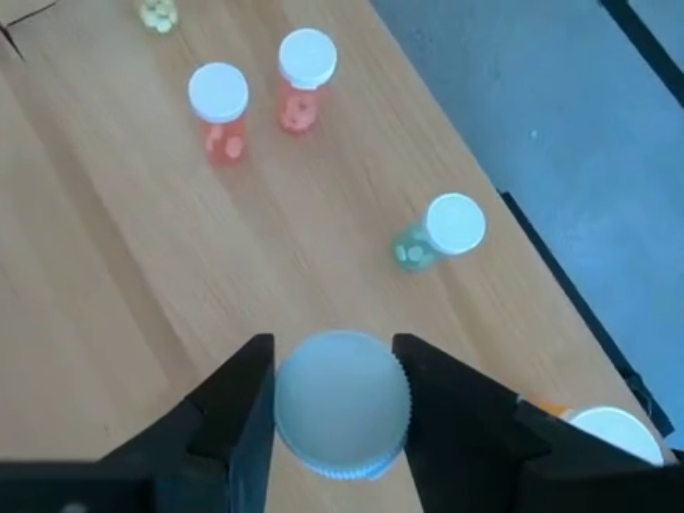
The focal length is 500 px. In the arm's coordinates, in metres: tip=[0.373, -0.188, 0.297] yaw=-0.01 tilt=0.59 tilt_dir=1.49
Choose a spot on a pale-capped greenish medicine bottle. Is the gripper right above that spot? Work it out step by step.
Pale-capped greenish medicine bottle: pixel (343, 406)
Spot straight below the gripper: (322, 363)
Gap right in the picture ≈ 0.001 m
Gap up in the picture ≈ -0.009 m
Picture right, in the arm's axes = (cos(yaw), sin(yaw)) = (cos(-0.01), sin(-0.01)) = (1.000, -0.010)
Picture up, in the arm's axes = (-sin(yaw), cos(yaw)) = (0.010, 1.000)
Move = gap right × picture right + gap up × picture up = 0.001 × (1.000, -0.010) + (-0.009) × (0.010, 1.000) = (0.001, -0.009) m
New position = tip + move = (0.373, -0.188) + (0.001, -0.009) = (0.374, -0.197) m
Distance to move = √(0.001² + (-0.009)²) = 0.009 m
Lined up (within 0.02 m)? 0.009 < 0.02, so yes
